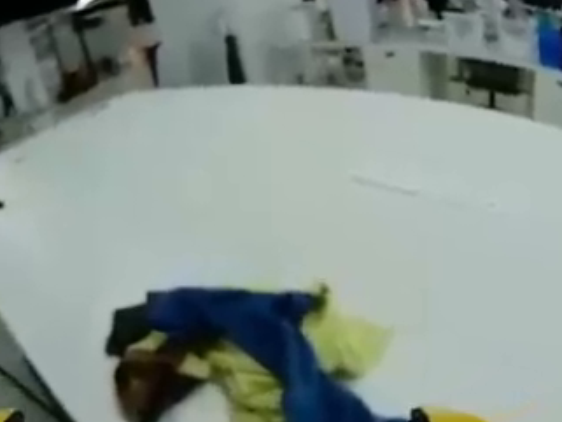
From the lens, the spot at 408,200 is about 591 mm away.
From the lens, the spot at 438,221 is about 533 mm away.
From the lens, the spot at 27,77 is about 4874 mm away.
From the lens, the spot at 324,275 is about 459 mm away.
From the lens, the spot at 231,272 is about 484 mm away.
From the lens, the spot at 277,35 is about 3014 mm away.
